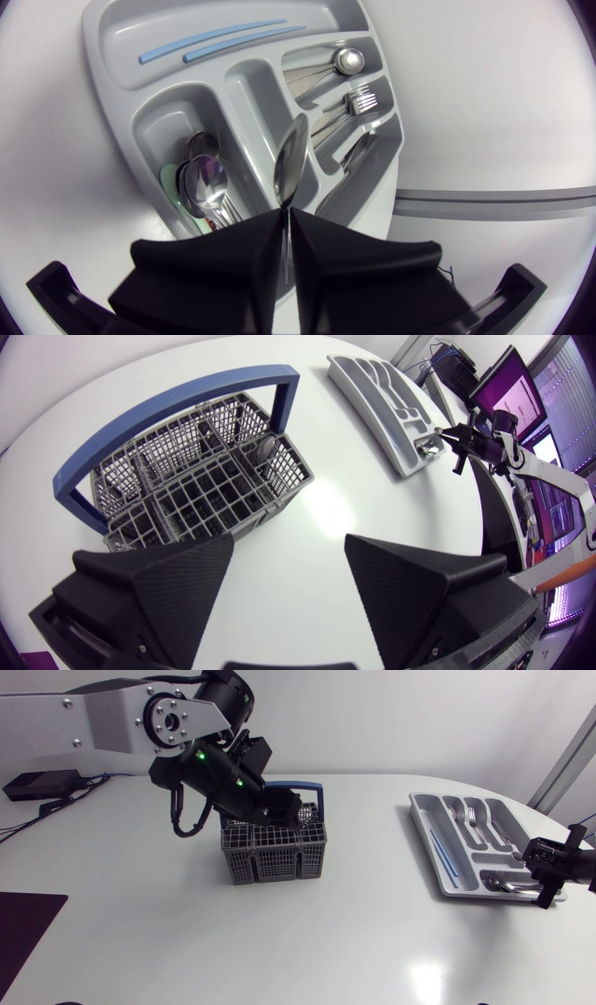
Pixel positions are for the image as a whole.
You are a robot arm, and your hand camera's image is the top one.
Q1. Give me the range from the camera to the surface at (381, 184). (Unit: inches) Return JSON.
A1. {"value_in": 10.6}

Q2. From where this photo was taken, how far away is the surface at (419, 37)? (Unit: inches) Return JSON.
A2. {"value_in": 16.3}

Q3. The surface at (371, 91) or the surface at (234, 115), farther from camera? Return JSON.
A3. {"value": "surface at (371, 91)"}

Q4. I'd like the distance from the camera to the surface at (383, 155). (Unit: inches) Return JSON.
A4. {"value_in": 12.5}

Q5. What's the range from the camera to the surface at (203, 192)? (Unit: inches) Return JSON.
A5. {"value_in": 4.7}

